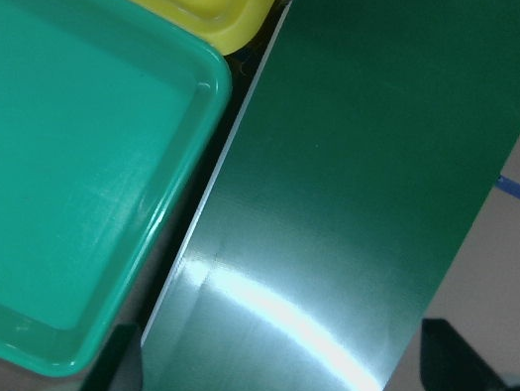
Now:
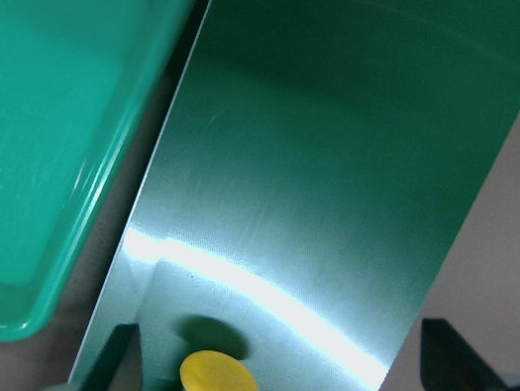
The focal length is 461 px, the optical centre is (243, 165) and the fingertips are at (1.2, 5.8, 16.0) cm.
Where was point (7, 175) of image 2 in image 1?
[63, 239]
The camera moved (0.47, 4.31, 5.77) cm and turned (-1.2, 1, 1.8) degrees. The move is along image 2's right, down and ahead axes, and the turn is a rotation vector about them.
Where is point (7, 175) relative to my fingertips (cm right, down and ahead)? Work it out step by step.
Same point in image 1: (63, 239)
Lens distortion: small
Corrected for the turn = (63, 239) rotated by (1.2, -1, -1.8) degrees = (57, 235)
Shift in y = 235 - 175 = 60 px
Pixels from centre = 235 - 165 = 70 px
Depth = (focal length * move down - pixels from centre * move ahead) / shift = (461 * 4.31 - 70 * 5.77) / 60 = (1986.91 - 403.9) / 60 = 1583.01 / 60 = 26.4 cm
Right of the camera = (x - centre x) * depth / focal length = (7 - 243) * 26.4 / 461 = -13.5 cm
Down from the camera = (y - centre y) * depth / focal length = (175 - 165) * 26.4 / 461 = 0.6 cm
From the fingertips = (right, down, depth) - fingertips = (-13.5, 0.6, 26.4) - (1.2, 5.8, 16.0) = (-14.7, -5.2, 10.4) cm
If I closed now, would that point be between the fingertips? no
